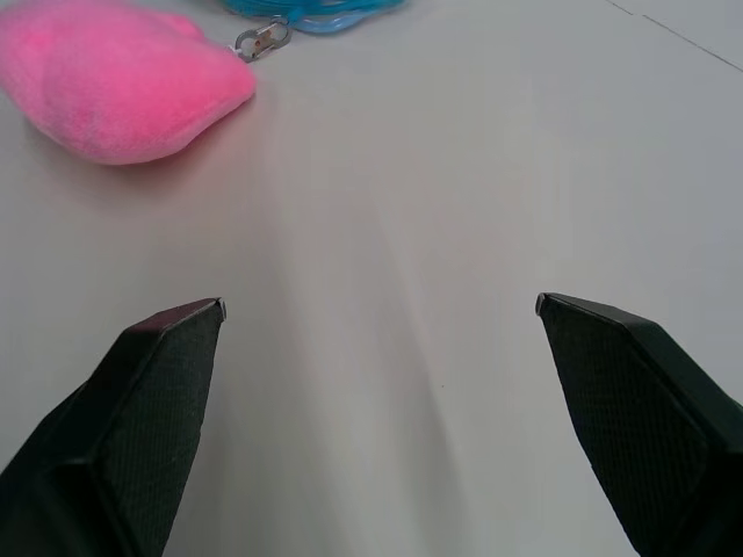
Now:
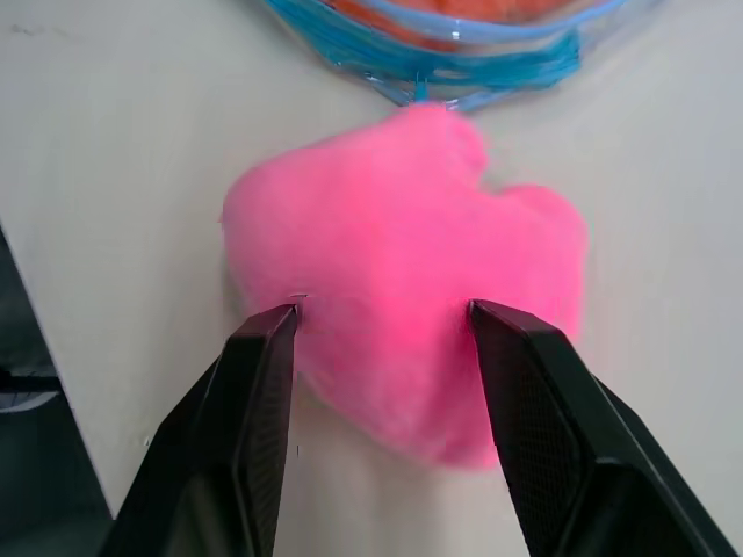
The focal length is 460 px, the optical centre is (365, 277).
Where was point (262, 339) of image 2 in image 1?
on the gripper
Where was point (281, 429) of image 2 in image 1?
on the gripper
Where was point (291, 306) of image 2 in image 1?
on the gripper
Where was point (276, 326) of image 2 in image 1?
on the gripper
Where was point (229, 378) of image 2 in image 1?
on the gripper
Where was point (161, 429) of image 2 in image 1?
on the gripper
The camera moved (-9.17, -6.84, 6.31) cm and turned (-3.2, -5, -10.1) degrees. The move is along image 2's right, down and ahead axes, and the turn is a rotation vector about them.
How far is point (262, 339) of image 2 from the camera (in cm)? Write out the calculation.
In image 1: it moves with the camera, so can't triangulate
Depth ~ 7.6 cm
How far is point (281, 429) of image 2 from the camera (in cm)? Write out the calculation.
In image 1: it moves with the camera, so can't triangulate
Depth ~ 7.9 cm
